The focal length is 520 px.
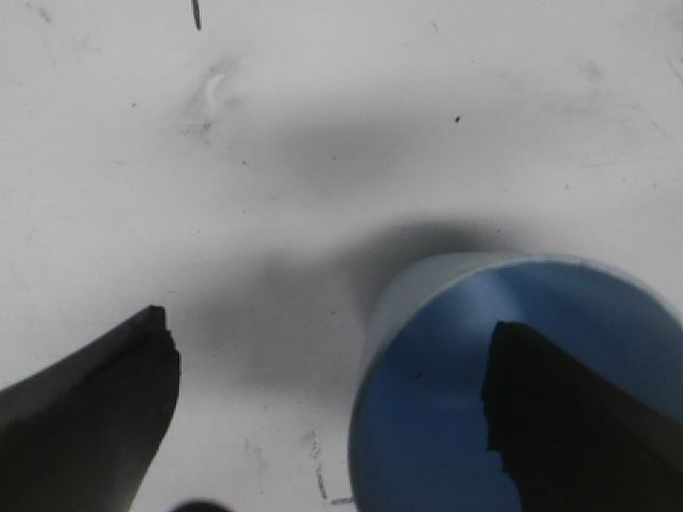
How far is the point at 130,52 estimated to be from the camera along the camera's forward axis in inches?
7.04

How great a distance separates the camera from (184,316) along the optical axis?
18.4cm

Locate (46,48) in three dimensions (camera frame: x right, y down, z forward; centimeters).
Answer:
(-10.0, -6.2, 17.8)

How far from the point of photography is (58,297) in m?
0.183

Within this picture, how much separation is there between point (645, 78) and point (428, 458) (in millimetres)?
147

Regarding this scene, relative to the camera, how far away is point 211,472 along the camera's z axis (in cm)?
18.7

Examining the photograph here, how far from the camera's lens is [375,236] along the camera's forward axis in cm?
18.4

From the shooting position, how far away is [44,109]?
17.9 cm

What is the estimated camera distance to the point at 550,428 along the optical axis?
92 mm

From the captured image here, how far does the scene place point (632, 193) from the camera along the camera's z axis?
18.5 centimetres

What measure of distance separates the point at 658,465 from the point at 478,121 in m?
0.134

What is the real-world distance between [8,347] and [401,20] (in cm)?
17.7

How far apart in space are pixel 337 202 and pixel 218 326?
0.061m

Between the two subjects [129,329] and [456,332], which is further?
[456,332]

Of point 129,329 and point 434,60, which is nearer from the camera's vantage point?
point 129,329

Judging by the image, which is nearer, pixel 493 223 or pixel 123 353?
pixel 123 353

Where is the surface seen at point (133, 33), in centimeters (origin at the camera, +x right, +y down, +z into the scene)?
(-7.1, -6.7, 17.9)

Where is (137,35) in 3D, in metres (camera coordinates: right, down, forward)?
(-0.069, -0.067, 0.179)

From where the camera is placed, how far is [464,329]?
0.186m

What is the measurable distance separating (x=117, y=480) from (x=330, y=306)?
0.334ft

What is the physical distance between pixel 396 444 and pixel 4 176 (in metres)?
0.159
